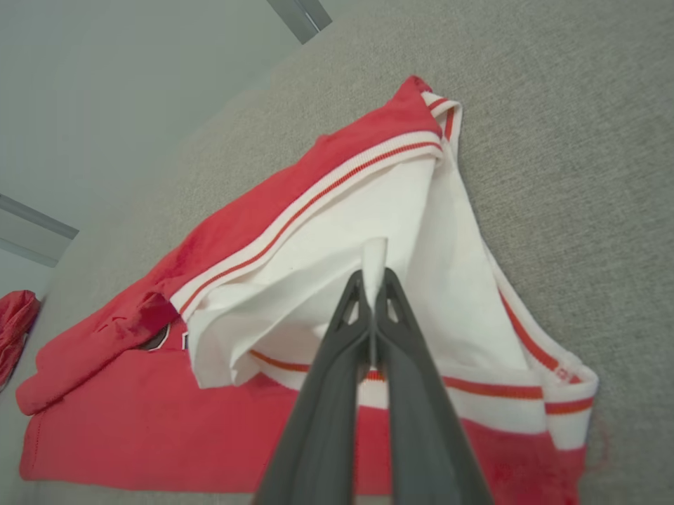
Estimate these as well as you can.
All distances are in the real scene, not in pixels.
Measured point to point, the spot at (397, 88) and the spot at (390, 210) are 101 millimetres apart.
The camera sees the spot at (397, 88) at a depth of 204 millimetres.
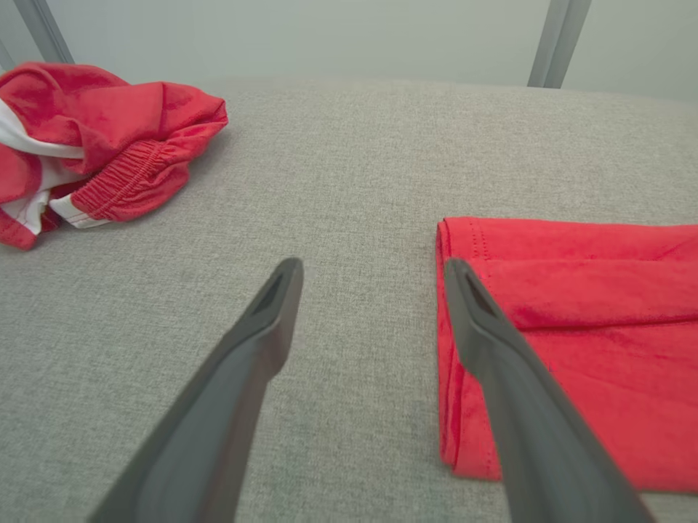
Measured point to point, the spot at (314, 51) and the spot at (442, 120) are 434 millimetres apart.
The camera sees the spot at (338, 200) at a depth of 222 millimetres.
